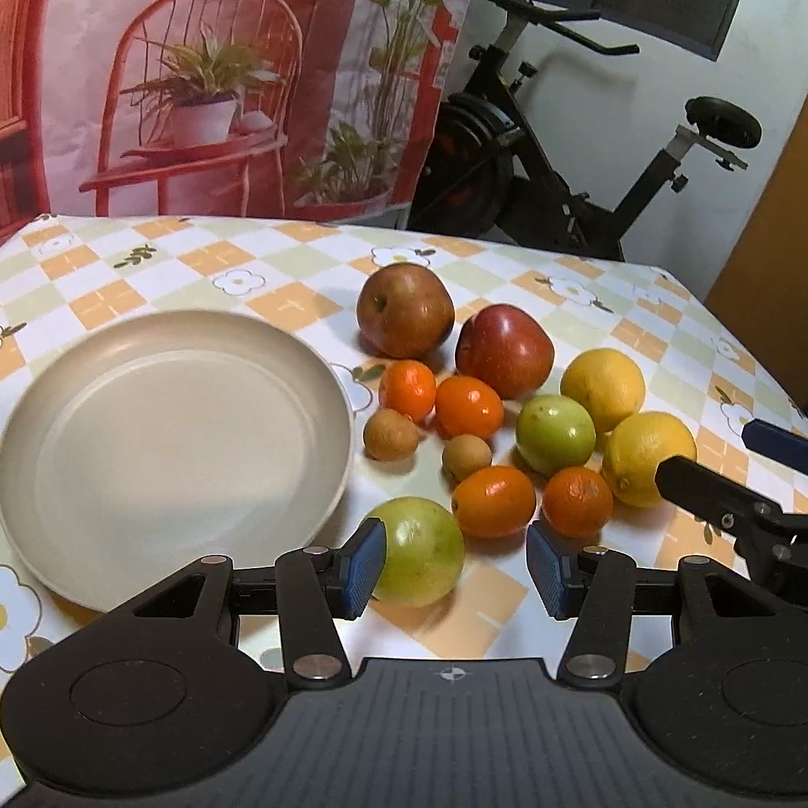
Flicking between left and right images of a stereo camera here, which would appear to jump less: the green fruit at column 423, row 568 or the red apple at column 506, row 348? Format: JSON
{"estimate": "the red apple"}
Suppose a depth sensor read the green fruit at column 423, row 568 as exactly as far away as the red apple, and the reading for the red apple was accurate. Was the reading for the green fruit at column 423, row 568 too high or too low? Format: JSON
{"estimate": "too high"}
